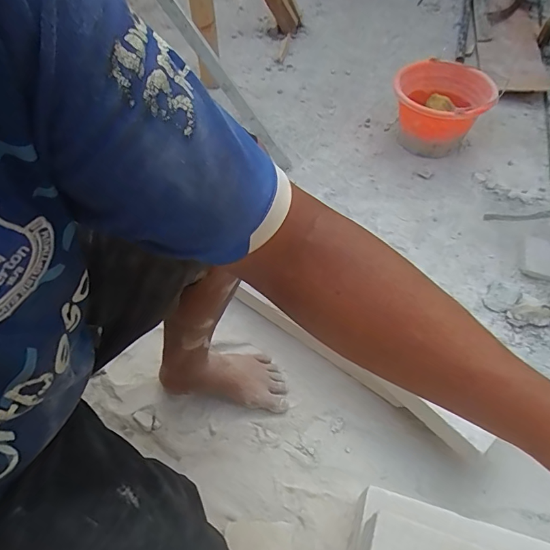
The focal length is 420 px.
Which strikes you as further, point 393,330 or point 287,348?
point 287,348

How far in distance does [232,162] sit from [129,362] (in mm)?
657

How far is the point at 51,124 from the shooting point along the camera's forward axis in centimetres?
19.7

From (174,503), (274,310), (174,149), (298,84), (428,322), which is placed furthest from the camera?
(298,84)

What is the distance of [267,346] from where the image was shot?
2.697 ft

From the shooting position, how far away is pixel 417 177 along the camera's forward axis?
1.112 m

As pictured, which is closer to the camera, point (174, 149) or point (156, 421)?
point (174, 149)

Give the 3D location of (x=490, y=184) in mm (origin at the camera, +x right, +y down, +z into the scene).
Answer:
(552, -232, 1081)

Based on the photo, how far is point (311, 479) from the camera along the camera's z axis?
0.675 meters

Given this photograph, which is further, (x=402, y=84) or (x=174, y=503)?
(x=402, y=84)

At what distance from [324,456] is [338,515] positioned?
0.291 feet

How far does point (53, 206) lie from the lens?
0.247m

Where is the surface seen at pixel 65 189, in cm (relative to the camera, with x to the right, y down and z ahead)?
(-11.7, -4.8, 23.6)

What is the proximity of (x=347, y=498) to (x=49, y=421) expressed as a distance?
47.5 centimetres

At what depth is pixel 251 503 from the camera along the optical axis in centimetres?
66.4

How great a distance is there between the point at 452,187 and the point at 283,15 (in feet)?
3.639

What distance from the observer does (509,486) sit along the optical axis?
2.172ft

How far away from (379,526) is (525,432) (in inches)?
10.16

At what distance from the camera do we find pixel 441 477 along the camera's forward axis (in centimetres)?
67.4

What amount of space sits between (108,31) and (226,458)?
660mm

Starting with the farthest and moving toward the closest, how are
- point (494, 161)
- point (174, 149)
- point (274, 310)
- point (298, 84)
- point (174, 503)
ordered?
point (298, 84) → point (494, 161) → point (274, 310) → point (174, 503) → point (174, 149)

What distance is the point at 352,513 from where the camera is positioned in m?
0.631

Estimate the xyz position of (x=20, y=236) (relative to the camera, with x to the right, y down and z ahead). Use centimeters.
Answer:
(-14.3, -2.1, 23.6)
